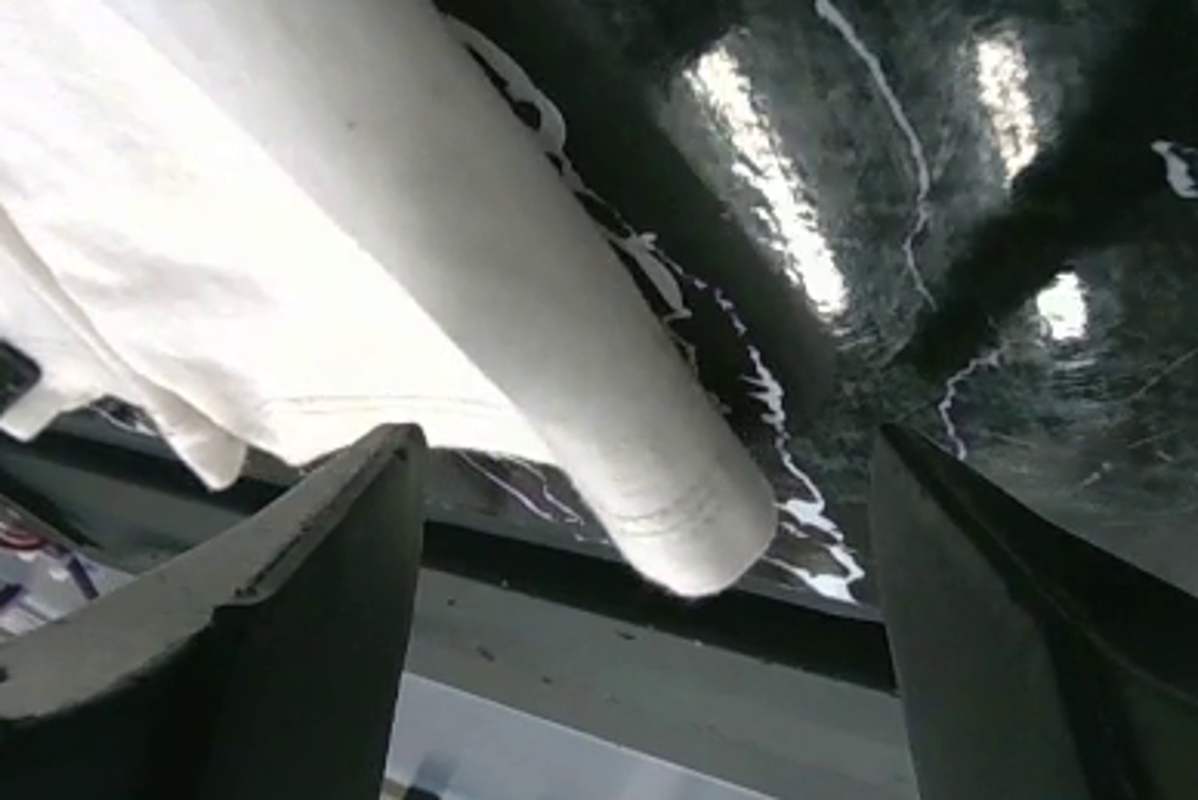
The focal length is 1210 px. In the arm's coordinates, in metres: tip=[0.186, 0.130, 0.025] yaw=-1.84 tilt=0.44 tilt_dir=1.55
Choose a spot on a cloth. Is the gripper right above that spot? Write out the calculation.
Cloth: at (121, 106)
Going straight down, the gripper lands at: (647, 436)
Offset right in the picture ≈ -0.075 m
Offset up in the picture ≈ 0.022 m
Picture right, in the arm's axes = (cos(yaw), sin(yaw)) = (cos(-1.84), sin(-1.84)) = (-0.266, -0.964)
Picture up, in the arm's axes = (-sin(yaw), cos(yaw)) = (0.964, -0.266)
Move = offset right · picture right + offset up · picture up = -0.075 · (-0.266, -0.964) + 0.022 · (0.964, -0.266) = (0.041, 0.066) m
Target = tip + move = (0.186, 0.130) + (0.041, 0.066) = (0.227, 0.196) m
Length of the move = √(0.041² + 0.066²) = 0.078 m
Lined up (within 0.02 m)? 0.078 ≥ 0.02, so no
